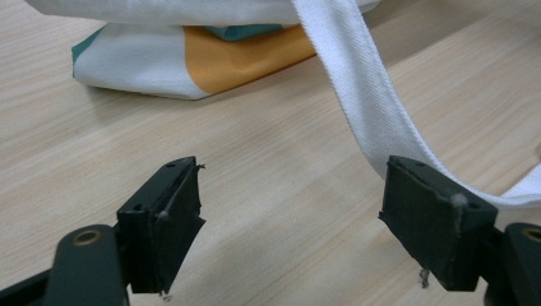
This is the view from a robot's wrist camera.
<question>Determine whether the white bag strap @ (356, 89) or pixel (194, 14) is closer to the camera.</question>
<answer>white bag strap @ (356, 89)</answer>
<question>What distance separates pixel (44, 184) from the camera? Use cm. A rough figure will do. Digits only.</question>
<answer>14</answer>
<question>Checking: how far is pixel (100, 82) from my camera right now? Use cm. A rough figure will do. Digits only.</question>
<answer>16</answer>
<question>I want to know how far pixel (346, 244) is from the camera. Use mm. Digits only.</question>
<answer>132</answer>
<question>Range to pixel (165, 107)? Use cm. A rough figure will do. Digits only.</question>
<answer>17</answer>
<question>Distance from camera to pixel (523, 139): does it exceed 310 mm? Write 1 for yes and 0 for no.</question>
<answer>0</answer>
